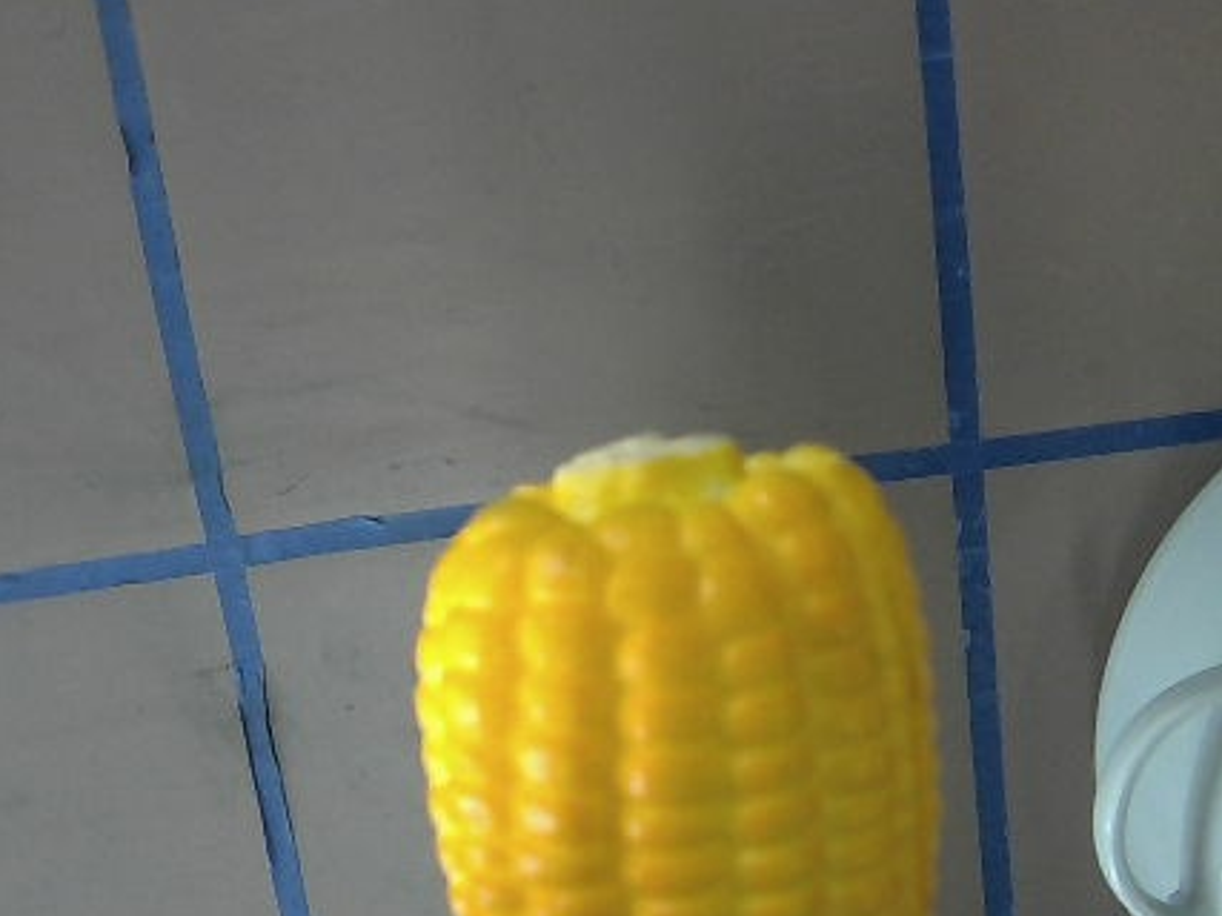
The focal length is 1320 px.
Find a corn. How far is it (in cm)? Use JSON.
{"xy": [676, 702], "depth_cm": 10.8}
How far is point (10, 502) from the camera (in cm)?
42.7
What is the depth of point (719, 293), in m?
0.41
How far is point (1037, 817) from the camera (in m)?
0.44
